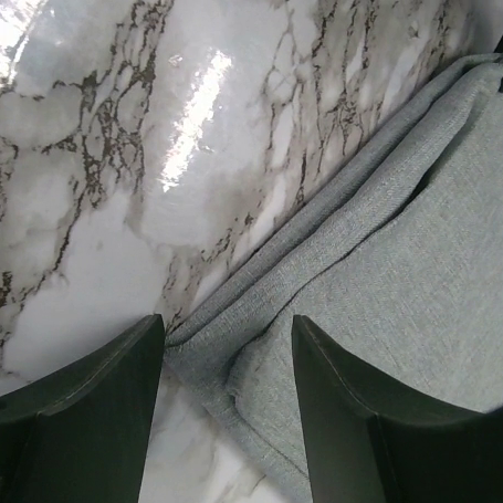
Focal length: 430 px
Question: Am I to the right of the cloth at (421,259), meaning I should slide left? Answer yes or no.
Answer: No.

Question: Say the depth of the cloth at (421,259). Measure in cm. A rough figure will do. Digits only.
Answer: 22

